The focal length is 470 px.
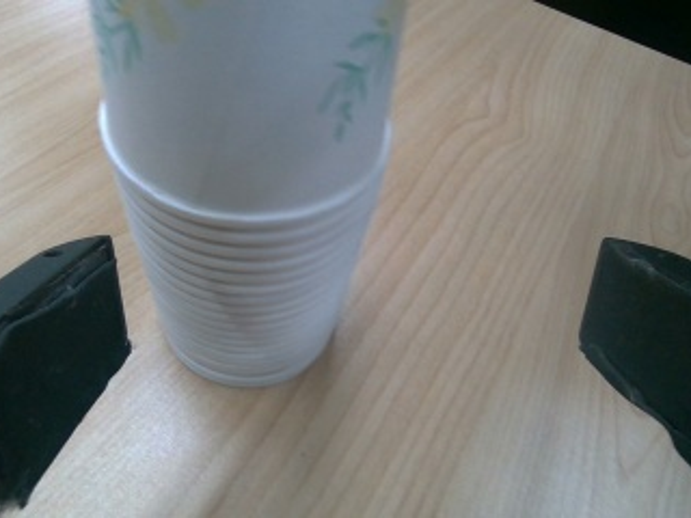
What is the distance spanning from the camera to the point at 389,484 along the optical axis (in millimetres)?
165

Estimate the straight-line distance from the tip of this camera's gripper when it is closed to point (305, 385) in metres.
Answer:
0.08

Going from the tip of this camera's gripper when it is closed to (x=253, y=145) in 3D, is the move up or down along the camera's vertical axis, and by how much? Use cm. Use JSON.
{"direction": "up", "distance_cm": 2.7}

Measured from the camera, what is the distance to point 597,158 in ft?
0.99

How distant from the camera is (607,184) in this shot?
288 millimetres

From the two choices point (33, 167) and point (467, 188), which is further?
point (467, 188)

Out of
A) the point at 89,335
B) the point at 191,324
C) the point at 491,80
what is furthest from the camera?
the point at 491,80

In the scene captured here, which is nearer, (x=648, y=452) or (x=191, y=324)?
(x=191, y=324)

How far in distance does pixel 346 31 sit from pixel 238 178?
33mm

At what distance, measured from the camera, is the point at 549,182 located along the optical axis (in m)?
0.28

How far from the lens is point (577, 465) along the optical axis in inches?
7.16

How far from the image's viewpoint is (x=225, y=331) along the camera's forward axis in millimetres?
138

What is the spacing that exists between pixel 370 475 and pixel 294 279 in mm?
88

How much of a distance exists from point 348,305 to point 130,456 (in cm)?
10.1

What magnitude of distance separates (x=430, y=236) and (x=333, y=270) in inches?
4.64

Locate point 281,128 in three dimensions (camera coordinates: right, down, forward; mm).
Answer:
(-11, -23, 82)

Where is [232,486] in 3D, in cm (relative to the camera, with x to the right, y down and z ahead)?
(-3.8, 7.6, 15.4)

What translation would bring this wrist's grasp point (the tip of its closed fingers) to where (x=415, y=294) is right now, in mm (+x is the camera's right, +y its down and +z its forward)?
(27, 10, 101)

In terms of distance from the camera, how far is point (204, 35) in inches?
2.77

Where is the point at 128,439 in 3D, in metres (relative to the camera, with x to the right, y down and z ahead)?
(-0.075, 0.062, 0.157)

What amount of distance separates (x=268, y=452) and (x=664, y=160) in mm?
308

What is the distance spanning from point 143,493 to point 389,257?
13.9cm

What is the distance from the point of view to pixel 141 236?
0.387ft

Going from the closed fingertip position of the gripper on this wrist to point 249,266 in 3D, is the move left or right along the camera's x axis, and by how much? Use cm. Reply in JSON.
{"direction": "left", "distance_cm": 2.7}

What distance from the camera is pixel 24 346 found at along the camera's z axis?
0.06 metres

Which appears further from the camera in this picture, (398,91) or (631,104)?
(631,104)

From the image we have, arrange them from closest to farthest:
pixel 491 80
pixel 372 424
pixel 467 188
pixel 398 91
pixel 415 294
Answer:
pixel 372 424 < pixel 415 294 < pixel 467 188 < pixel 398 91 < pixel 491 80
